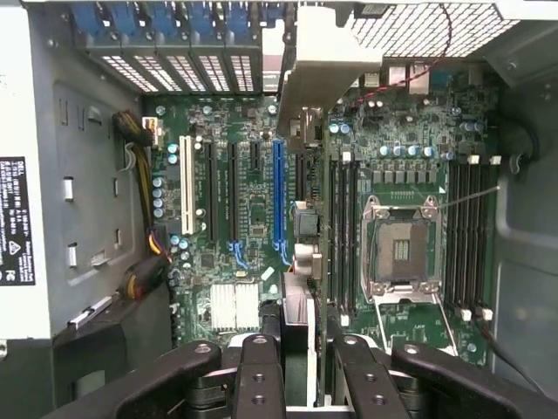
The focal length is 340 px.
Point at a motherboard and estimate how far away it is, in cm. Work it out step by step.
Pixel: (396, 166)
Endpoints: (160, 225), (492, 217)
Size in the image = sqrt((492 - 160)**2 + (225 - 217)**2) = 332 px
Physical size ~ 31.3 cm
Depth = focal length * physical size / size in the image = 340 * 31.3 / 332 = 32.1 cm
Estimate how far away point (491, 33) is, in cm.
23.1
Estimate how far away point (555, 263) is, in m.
0.262
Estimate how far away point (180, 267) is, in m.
0.318
